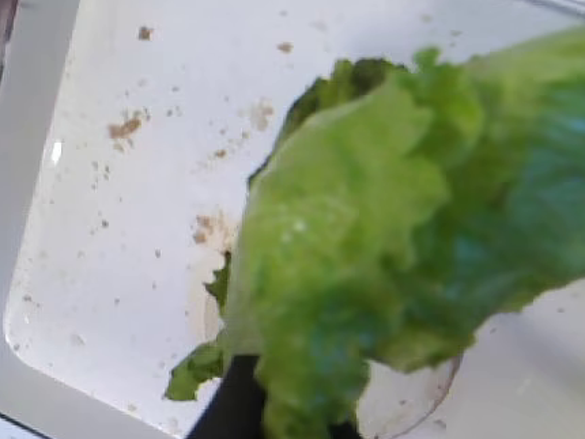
estimated depth of pixel <306, 358> ... 8.4 centimeters
pixel <197, 173> depth (from camera) ... 25.2 centimeters
camera-nearest of pixel <348, 397> and pixel <336, 42> ... pixel <348, 397>
pixel <463, 436> range from camera ... 24.9 centimeters
depth at pixel <157, 239> ... 26.3 centimeters
3D distance between pixel <348, 397> and pixel <306, 358> ... 0.8 centimeters
3D distance between pixel <157, 239> and pixel <197, 173> ... 3.3 centimeters
distance camera to pixel <358, 291> ... 8.3 centimeters
